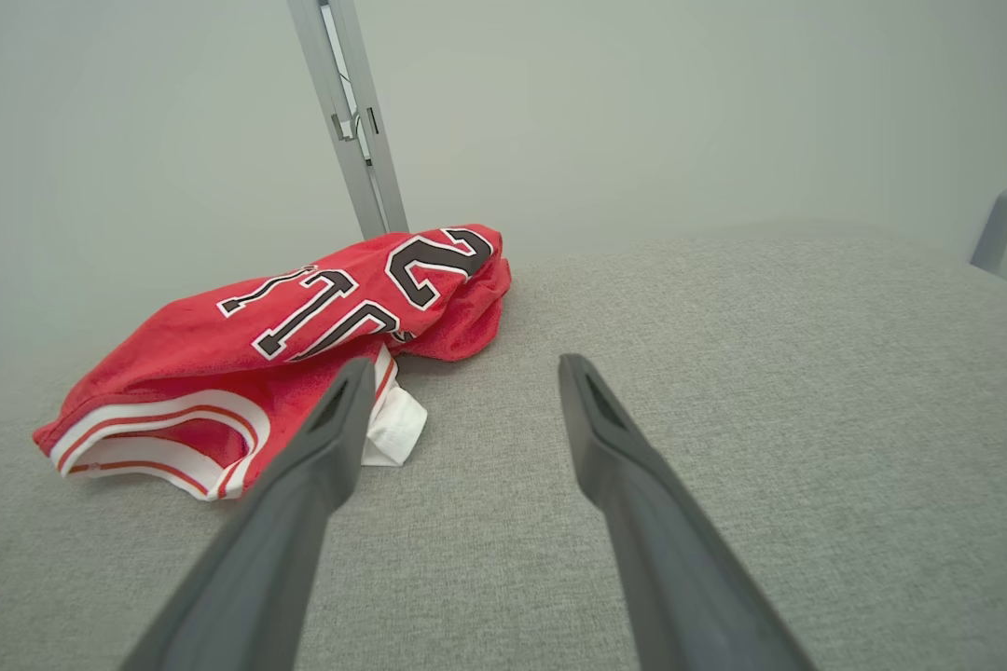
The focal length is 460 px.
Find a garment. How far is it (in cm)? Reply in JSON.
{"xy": [191, 403], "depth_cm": 24.8}
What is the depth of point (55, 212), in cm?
73.4
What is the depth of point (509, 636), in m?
0.174
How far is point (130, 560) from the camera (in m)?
0.230
